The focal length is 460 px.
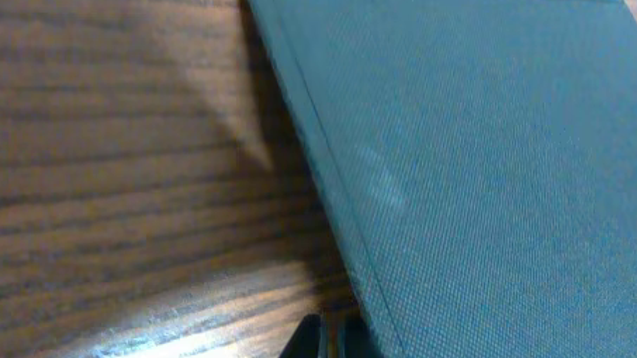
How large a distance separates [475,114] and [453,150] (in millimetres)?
17

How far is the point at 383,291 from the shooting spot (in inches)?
3.59

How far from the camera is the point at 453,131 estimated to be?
0.119 metres

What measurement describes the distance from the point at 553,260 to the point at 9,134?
126 millimetres

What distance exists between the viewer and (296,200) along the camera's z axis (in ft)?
0.388

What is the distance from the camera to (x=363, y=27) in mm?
117

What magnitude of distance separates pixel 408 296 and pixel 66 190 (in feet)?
0.230

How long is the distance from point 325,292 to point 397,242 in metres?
0.038

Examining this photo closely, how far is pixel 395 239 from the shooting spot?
98 mm

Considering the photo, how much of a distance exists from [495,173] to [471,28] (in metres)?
0.048

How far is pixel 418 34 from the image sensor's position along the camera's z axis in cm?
12.6

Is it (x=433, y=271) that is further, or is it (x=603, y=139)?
(x=603, y=139)

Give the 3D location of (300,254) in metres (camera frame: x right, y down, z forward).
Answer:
(-0.005, 0.020, 0.121)

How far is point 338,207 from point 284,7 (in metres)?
0.049

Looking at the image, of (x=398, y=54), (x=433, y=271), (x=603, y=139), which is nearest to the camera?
(x=433, y=271)

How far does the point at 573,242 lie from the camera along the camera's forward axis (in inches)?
4.92

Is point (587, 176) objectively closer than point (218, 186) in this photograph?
No

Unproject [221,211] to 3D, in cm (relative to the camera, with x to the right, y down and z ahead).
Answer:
(-2.2, 0.7, 10.6)

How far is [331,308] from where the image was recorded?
12.9cm

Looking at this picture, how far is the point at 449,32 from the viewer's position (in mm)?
132

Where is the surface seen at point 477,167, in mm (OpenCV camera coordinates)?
(42, -3, 118)

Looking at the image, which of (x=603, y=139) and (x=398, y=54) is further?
(x=603, y=139)

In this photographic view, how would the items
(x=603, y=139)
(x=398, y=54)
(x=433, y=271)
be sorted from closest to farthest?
(x=433, y=271) < (x=398, y=54) < (x=603, y=139)
